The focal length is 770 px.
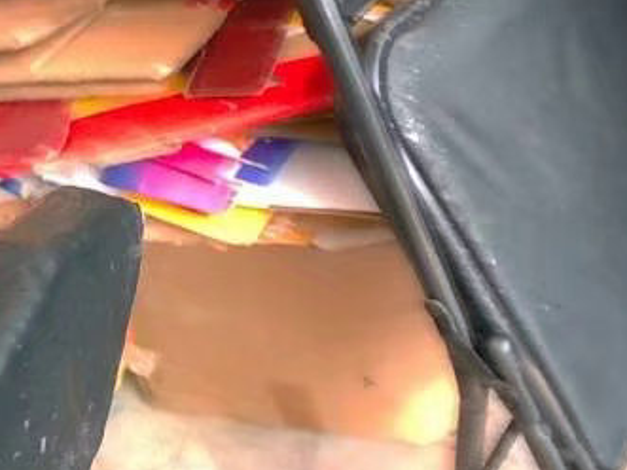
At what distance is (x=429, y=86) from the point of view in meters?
0.470

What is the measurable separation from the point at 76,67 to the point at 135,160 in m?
0.080

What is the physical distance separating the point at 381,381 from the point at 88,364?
0.771 metres

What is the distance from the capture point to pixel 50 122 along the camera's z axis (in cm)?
54.9

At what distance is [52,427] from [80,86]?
509 mm

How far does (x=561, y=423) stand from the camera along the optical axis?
499mm

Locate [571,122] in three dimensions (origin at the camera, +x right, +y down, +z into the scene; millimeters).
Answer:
(188, -83, 554)

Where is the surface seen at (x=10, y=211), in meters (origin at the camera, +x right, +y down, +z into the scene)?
(-0.268, -0.022, 0.686)

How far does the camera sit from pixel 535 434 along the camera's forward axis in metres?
0.497

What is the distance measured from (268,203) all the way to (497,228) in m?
0.161

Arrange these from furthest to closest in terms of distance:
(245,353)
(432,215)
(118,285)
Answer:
1. (245,353)
2. (432,215)
3. (118,285)

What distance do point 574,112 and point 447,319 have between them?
7.80 inches

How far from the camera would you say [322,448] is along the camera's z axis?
940mm

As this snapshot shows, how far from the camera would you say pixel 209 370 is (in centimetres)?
92.9

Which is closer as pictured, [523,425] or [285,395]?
[523,425]

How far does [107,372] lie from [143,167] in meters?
0.481

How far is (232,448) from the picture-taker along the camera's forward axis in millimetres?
967

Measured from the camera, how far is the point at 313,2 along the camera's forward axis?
0.413 m

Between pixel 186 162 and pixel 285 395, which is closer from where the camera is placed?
pixel 186 162

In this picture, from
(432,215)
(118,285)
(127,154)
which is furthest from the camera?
(127,154)

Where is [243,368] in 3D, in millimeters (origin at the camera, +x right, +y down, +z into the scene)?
(-81, 152, 902)

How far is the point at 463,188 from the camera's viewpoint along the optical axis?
1.546ft

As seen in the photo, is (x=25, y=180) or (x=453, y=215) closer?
(x=453, y=215)
